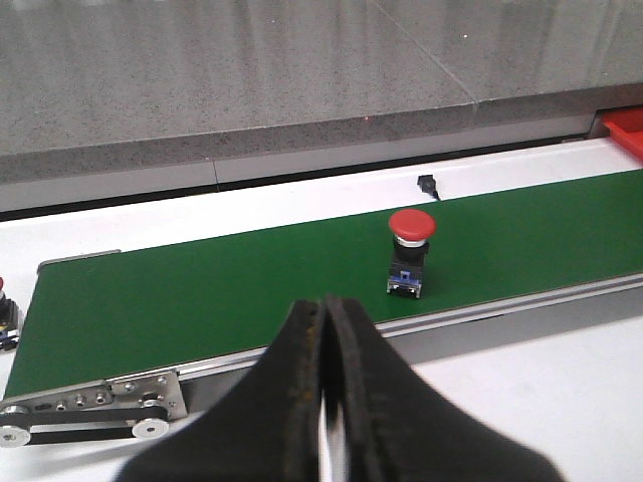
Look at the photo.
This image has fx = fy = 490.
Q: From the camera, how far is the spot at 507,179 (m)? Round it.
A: 0.70 meters
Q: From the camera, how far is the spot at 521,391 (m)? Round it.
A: 0.45 meters
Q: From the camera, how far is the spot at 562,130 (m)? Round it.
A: 0.77 meters
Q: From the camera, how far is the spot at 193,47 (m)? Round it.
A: 0.87 meters
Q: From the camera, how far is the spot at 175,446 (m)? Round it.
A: 0.06 meters
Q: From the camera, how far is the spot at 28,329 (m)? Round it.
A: 0.43 meters
